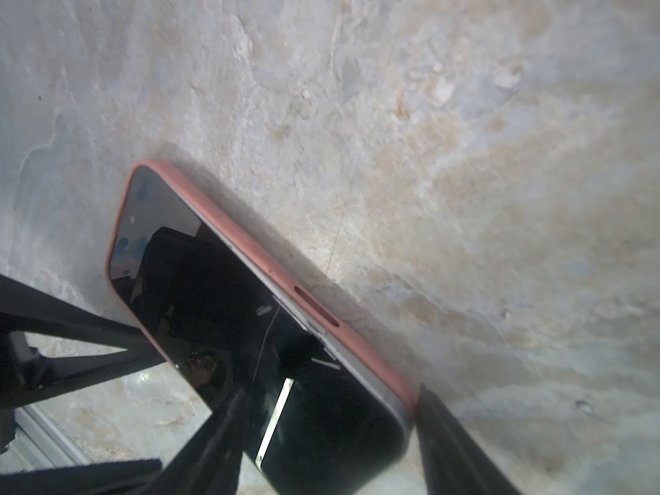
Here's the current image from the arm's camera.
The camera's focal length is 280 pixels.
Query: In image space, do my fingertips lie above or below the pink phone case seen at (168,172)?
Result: below
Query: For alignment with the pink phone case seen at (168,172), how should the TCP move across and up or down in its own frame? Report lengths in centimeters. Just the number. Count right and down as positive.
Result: [-6.6, -6.2]
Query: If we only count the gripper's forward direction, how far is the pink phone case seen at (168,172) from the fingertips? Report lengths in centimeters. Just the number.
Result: 5.6
